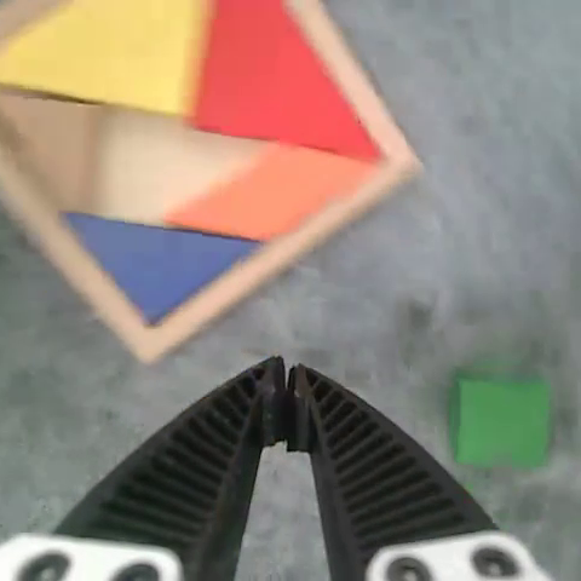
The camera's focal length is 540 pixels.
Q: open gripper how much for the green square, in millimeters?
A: 40
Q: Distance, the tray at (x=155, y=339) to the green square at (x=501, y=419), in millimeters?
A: 136
